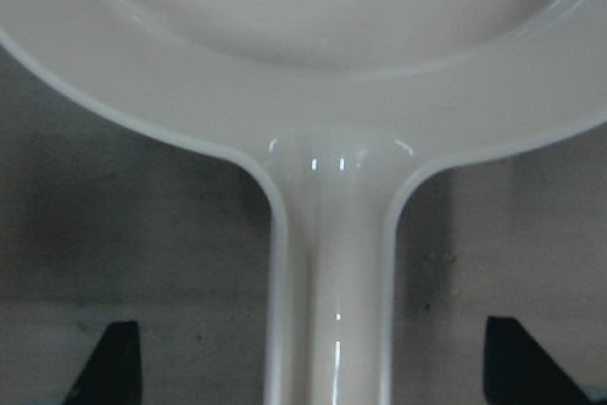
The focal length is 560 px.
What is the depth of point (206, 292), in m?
0.217
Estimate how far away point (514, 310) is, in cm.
21.5
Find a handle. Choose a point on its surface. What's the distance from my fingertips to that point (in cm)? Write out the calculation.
Where the fingertips would meet: pixel (309, 336), depth: about 16.0 cm
Handle: pixel (344, 188), depth: about 14.1 cm
Ahead = object depth - fingertip depth = 14.1 - 16.0 = -1.9 cm
Right of the fingertips: about 0.7 cm
Down from the fingertips: about -4.4 cm
Total distance = sqrt(ahead^2 + right^2 + down^2) = sqrt((-1.9)^2 + 0.7^2 + (-4.4)^2) = 4.8 cm
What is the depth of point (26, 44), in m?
0.139
